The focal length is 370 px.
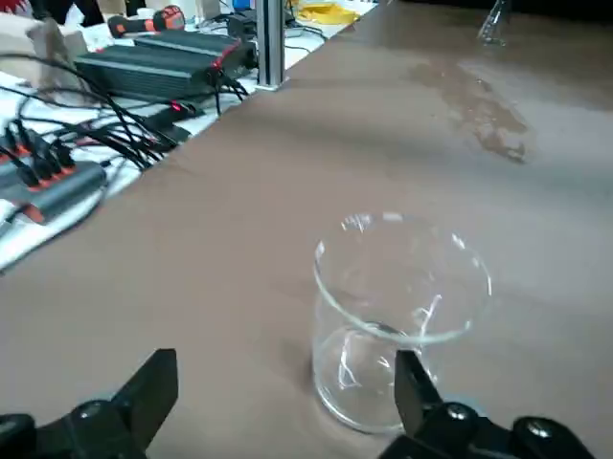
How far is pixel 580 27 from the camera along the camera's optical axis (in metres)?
1.258

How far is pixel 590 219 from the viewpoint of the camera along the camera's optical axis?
0.433 meters

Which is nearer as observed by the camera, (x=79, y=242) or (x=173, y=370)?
(x=173, y=370)

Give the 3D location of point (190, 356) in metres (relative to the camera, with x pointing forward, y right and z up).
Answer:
(0.285, -0.091, -0.094)

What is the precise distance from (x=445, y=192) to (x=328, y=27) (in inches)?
36.42

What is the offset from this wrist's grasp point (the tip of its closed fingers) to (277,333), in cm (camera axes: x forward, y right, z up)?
(14.7, -1.7, -3.0)

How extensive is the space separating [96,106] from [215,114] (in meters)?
0.214

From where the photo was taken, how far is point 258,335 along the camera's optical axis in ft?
0.990

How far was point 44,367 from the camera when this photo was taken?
274mm

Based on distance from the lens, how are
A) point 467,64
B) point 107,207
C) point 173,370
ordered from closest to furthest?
point 173,370, point 107,207, point 467,64

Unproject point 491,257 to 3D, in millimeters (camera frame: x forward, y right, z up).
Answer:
(380, 189, -24)

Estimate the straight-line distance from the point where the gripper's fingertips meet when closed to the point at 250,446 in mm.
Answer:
122

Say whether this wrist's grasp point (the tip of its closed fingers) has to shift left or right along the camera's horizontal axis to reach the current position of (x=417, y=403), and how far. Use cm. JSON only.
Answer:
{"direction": "right", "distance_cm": 4.0}

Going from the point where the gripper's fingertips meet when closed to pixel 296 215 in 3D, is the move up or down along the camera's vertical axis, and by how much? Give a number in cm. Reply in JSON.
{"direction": "up", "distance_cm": 7.2}

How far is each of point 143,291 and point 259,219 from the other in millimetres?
142

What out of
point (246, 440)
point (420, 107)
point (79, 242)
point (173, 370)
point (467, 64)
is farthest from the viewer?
point (467, 64)

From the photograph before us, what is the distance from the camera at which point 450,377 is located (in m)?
0.278

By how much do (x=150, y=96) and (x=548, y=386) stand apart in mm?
699

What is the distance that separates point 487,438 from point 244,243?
317mm

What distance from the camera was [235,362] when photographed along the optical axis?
0.282 m

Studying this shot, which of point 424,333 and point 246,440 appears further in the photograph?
point 424,333

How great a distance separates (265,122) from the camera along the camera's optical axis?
0.610m

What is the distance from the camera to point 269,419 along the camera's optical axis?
0.251 m

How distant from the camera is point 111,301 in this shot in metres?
0.323

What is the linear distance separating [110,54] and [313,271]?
24.96 inches

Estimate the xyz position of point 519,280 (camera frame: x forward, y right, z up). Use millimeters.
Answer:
(356, 204, -44)

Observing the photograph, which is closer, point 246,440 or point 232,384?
point 246,440
